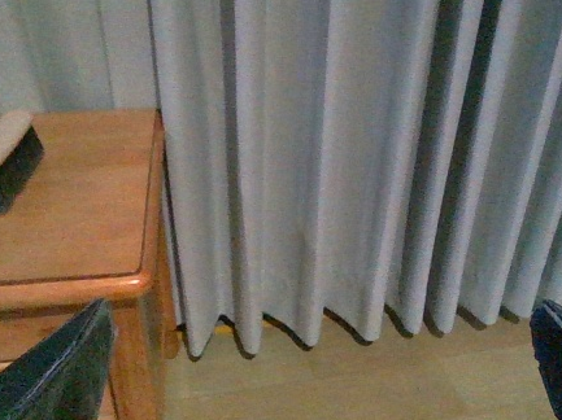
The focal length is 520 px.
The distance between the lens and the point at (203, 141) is 808 millimeters.
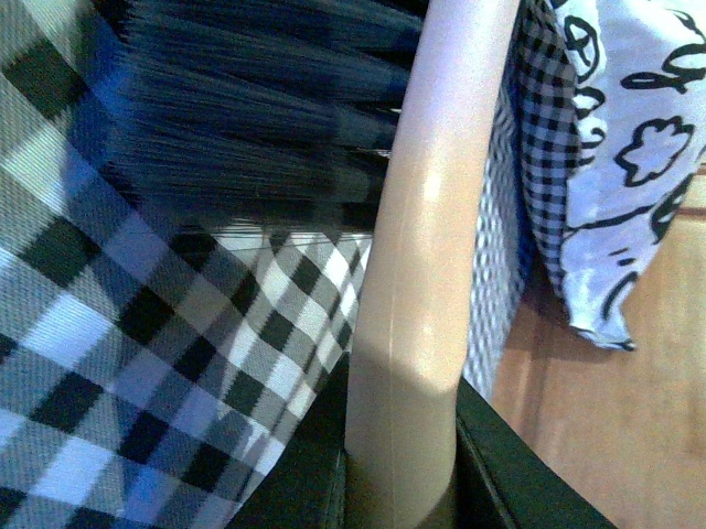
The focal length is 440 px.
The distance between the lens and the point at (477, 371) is 386 millimeters.
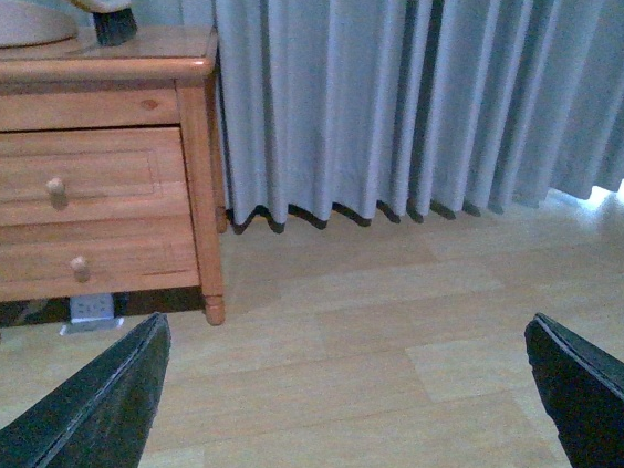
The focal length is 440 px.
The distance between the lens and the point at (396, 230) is 1235 millimeters.
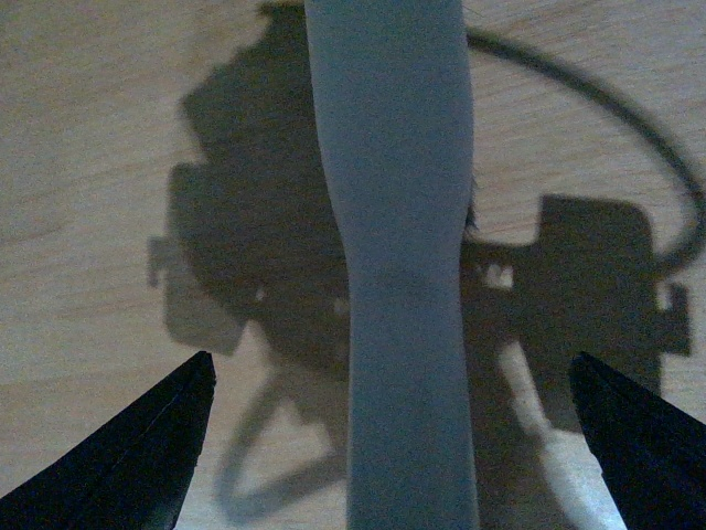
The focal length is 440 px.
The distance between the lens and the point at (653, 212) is 128 millimeters.
